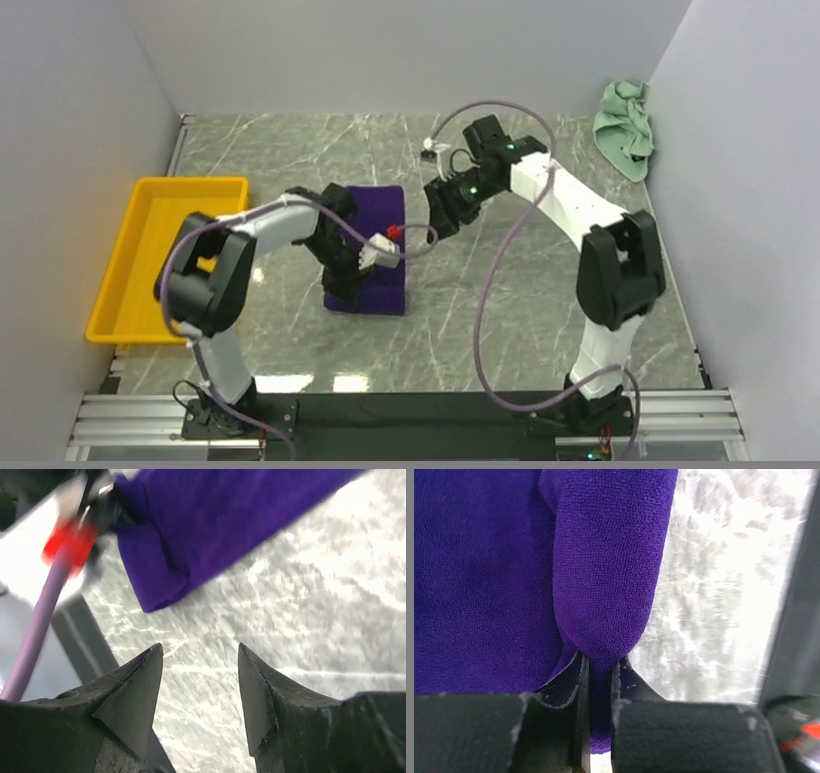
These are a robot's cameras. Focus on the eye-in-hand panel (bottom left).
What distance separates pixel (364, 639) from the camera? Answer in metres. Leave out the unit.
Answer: 0.214
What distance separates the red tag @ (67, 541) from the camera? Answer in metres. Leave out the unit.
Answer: 0.136
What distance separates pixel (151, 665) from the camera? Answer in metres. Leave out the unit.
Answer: 0.121
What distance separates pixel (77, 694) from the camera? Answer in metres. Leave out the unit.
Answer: 0.075
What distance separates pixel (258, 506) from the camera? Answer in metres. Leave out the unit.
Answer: 0.231
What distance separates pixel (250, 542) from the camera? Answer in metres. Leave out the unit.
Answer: 0.244
